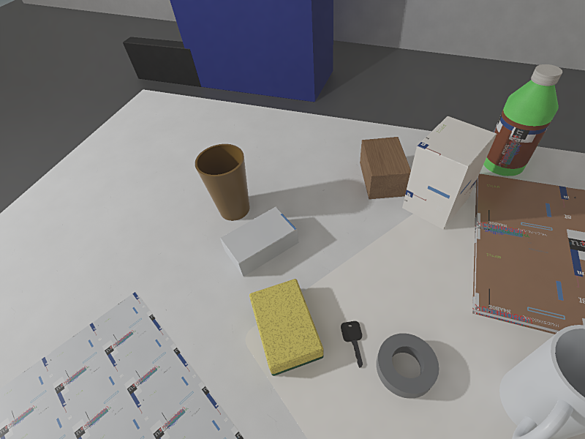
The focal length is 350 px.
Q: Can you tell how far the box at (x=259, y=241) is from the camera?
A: 46.0 cm
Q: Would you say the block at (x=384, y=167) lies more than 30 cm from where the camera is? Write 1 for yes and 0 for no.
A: 1
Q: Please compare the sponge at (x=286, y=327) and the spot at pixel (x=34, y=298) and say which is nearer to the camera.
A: the sponge at (x=286, y=327)
